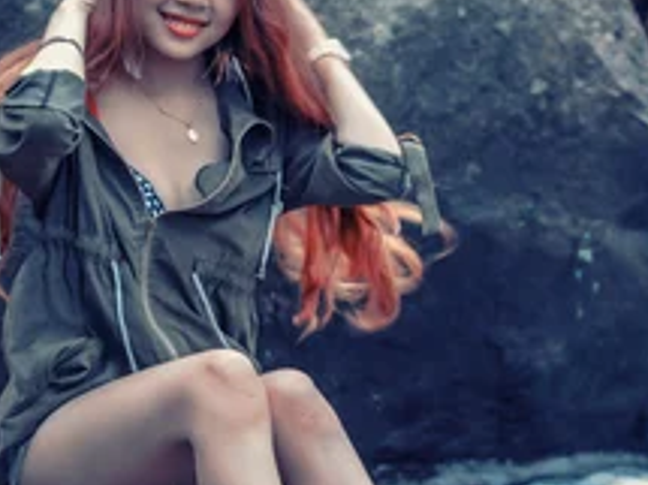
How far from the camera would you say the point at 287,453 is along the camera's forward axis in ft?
10.6

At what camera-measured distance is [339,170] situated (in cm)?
366

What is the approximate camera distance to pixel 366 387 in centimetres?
570

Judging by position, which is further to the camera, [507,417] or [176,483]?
[507,417]

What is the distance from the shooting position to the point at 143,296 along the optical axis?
11.3 ft

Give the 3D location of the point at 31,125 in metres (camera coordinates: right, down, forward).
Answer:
(-0.53, -0.21, 3.32)

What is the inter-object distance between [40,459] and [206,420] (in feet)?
1.33

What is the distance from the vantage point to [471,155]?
5753mm

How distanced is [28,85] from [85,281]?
15.0 inches

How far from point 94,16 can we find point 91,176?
0.38 metres

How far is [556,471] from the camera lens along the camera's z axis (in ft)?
18.8

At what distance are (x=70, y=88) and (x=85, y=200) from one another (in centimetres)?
21

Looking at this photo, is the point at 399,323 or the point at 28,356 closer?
the point at 28,356

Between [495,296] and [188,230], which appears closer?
[188,230]

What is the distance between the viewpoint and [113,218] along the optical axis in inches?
136

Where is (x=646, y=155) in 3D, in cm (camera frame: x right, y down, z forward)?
(108, -29, 593)

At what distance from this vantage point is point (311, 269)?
400 centimetres

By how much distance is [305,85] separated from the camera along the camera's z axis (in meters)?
3.73

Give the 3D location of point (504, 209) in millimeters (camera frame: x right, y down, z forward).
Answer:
(581, -107, 5735)

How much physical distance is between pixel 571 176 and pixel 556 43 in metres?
0.45

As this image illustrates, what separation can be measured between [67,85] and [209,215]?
0.38 meters
